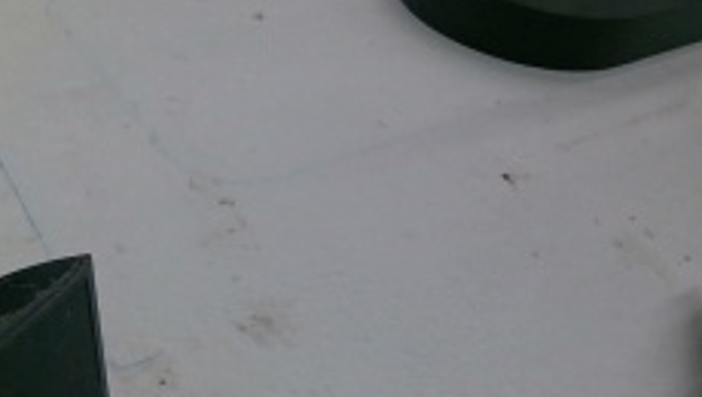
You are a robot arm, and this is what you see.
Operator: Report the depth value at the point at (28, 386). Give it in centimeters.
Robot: 7.1
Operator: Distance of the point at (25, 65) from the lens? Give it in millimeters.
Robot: 284
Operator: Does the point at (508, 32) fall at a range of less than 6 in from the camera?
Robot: Nope.
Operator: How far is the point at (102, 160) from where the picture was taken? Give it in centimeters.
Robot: 24.5
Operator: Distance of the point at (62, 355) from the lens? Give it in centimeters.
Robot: 7.9
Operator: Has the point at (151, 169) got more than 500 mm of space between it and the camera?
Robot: Nope.
